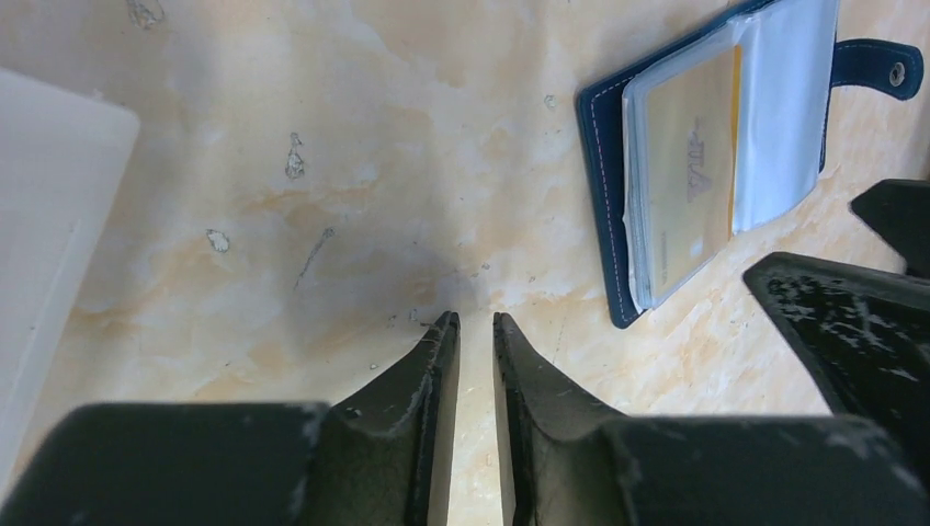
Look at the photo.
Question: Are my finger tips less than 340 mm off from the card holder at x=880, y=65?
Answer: yes

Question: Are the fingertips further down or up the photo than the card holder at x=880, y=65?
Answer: down

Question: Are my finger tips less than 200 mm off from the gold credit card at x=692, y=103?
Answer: yes

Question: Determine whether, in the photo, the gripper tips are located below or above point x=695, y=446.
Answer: above

